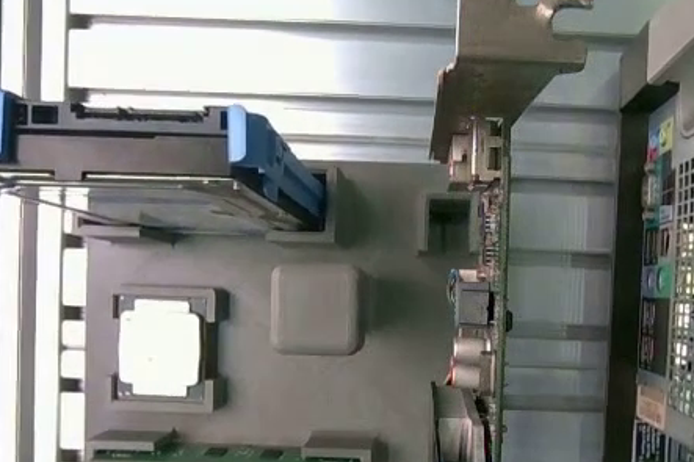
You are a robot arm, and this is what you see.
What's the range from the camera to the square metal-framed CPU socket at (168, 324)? 31.8 cm.
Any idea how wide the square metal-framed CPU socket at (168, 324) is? 4.9 cm.
